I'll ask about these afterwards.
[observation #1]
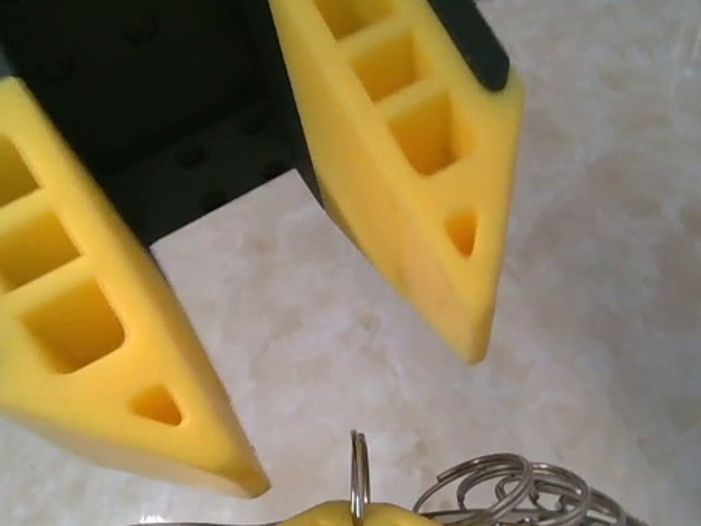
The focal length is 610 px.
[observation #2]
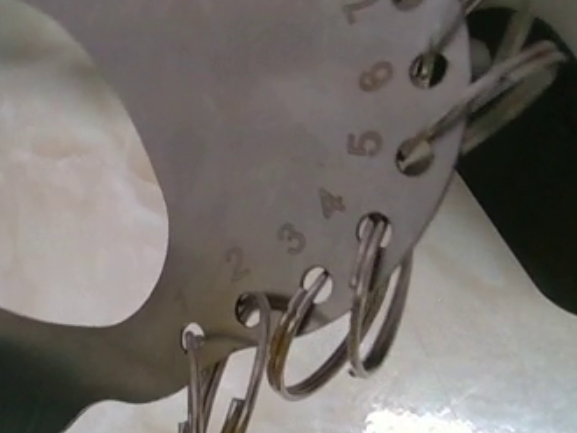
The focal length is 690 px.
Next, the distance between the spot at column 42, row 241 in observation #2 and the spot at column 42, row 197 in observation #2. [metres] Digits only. 0.013
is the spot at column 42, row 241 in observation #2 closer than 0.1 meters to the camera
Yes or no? no
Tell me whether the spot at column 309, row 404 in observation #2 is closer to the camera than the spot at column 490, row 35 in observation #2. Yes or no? no
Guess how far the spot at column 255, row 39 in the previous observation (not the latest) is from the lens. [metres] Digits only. 0.121
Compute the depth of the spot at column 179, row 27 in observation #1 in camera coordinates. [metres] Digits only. 0.115
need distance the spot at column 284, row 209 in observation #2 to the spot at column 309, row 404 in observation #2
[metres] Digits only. 0.066
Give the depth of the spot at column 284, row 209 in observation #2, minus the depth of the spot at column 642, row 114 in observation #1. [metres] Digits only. -0.401
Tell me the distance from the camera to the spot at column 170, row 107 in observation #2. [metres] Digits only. 0.100
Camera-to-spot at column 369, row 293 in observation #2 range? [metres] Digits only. 0.088
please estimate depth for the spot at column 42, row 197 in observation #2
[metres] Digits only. 0.178
